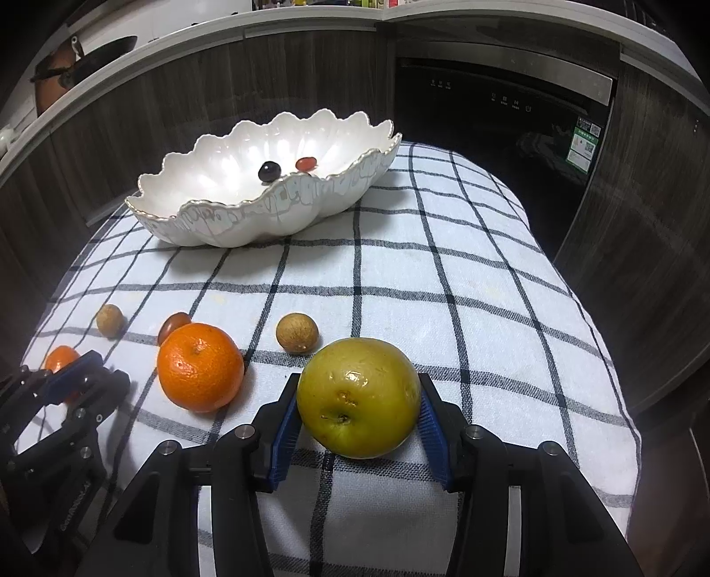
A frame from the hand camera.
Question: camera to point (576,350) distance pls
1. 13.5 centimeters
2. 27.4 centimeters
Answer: 1

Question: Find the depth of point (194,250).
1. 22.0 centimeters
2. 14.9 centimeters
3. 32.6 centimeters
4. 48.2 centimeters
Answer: 1

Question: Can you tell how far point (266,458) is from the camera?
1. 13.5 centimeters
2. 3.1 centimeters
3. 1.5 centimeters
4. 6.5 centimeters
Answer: 4

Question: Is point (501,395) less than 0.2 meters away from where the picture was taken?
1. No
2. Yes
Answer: 2

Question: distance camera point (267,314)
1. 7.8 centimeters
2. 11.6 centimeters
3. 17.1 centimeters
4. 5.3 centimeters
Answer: 3

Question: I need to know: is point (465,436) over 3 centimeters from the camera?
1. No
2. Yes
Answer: 2

